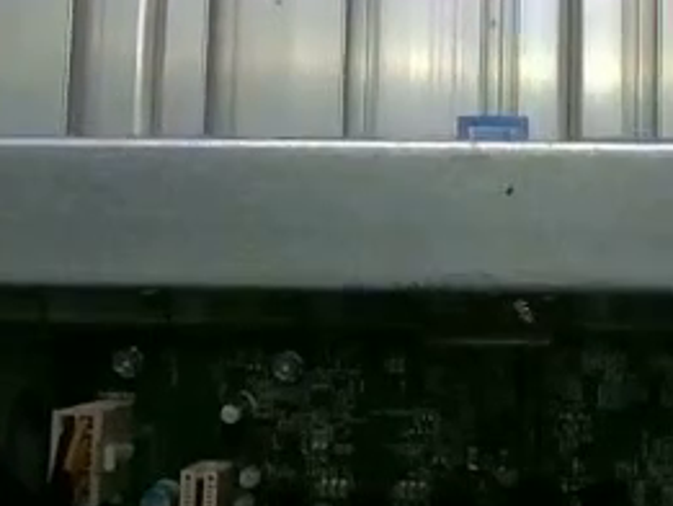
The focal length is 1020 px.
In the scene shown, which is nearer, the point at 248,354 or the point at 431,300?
the point at 431,300

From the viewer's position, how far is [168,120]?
300 millimetres

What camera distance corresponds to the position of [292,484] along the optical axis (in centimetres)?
26.6

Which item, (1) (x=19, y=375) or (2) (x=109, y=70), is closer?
(1) (x=19, y=375)

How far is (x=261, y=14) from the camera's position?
0.297m

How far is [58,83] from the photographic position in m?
0.306

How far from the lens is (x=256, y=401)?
27.0 cm

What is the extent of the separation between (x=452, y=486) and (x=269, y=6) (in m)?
0.144

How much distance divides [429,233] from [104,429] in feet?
0.540

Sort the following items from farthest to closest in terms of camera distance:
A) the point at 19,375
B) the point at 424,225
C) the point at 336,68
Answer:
the point at 336,68, the point at 19,375, the point at 424,225

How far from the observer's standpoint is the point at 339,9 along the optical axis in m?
0.292

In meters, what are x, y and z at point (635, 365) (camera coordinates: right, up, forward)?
(0.076, -0.029, 0.251)

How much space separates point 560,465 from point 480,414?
0.024 meters

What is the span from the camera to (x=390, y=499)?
26.2 centimetres

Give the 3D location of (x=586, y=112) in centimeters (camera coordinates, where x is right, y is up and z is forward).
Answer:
(7.0, 3.9, 27.7)

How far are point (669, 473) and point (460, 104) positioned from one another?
11.5 centimetres

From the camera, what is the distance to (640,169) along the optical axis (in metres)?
0.108

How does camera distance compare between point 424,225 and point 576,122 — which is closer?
point 424,225

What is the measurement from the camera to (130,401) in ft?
0.903

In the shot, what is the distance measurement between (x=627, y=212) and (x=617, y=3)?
0.188 metres

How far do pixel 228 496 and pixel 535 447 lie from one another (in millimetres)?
78

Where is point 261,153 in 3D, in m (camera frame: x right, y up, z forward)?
(-0.008, 0.011, 0.116)

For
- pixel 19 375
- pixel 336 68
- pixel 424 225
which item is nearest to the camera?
pixel 424 225
